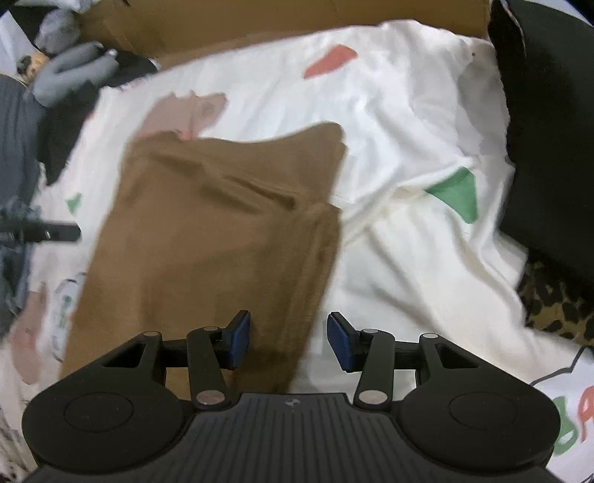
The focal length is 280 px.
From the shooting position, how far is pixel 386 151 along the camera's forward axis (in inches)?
7.91

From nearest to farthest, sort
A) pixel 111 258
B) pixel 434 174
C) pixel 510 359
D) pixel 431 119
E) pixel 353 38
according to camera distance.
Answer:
1. pixel 510 359
2. pixel 434 174
3. pixel 431 119
4. pixel 111 258
5. pixel 353 38

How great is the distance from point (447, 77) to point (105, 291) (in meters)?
0.388

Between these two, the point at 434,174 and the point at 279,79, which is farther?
the point at 279,79

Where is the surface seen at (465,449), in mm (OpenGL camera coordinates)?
(34, -39, -37)

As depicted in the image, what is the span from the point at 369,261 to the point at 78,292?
0.354m

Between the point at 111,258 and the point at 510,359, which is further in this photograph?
the point at 111,258

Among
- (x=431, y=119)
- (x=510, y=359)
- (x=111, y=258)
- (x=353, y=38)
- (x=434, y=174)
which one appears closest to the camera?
(x=510, y=359)

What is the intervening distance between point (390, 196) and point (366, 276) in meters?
0.059

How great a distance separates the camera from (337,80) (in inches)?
10.02

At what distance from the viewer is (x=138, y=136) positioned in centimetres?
35.6

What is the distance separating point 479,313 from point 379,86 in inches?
8.77

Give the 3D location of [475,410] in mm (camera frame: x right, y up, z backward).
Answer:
(42, -37, -47)

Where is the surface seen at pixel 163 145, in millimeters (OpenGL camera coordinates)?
(-137, 109, -246)

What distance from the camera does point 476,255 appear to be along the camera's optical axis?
5.74 inches

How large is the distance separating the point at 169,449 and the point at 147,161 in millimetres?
284

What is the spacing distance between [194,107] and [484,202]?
13.99 inches

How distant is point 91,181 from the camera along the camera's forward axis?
376 mm

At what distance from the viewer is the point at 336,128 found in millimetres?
195

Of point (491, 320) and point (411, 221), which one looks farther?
point (411, 221)

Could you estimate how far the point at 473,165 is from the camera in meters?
0.166

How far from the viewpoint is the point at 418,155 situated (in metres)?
0.186

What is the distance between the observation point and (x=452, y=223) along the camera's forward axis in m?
0.161
